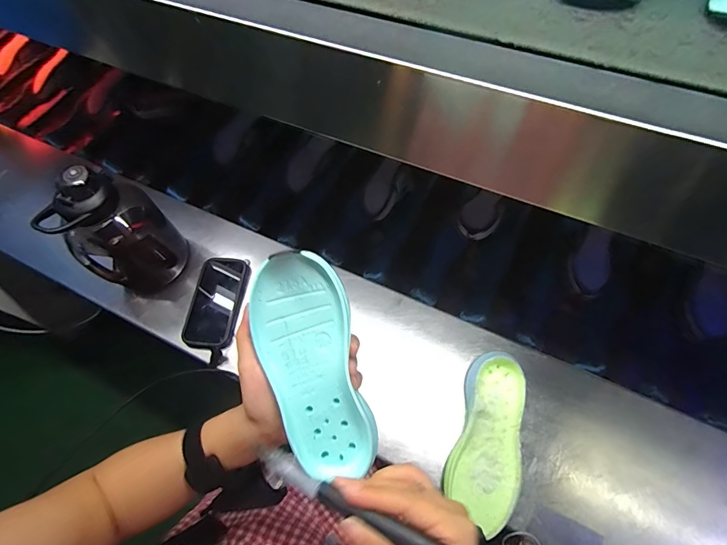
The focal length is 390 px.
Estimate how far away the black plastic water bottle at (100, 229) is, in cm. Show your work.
Edge pixels: (54, 190), (183, 270)
True span ~ 23.8 cm
Span in the image = sqrt((183 - 54)**2 + (270 - 190)**2) = 152 px
Distance from the camera = focal length * true span / span in the image = 390 * 23.8 / 152 = 61.1 cm
